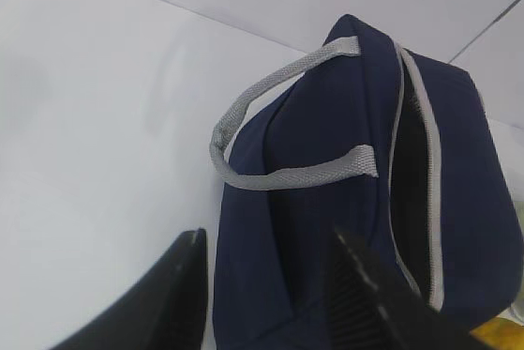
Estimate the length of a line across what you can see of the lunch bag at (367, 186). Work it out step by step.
Real size ≈ 22.9 cm
Edge pixels: (219, 230), (495, 148)
Size in pixels = √((495 - 219)² + (230 - 148)²) = 288 px
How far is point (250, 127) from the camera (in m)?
0.429
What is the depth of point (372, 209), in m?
0.253
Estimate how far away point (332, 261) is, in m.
0.109
